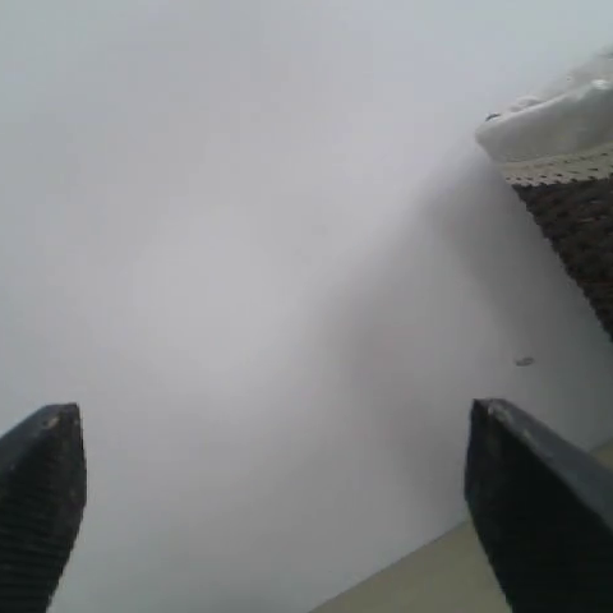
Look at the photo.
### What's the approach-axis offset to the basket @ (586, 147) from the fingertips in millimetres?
319

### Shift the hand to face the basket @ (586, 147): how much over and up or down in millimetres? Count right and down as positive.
207, -6

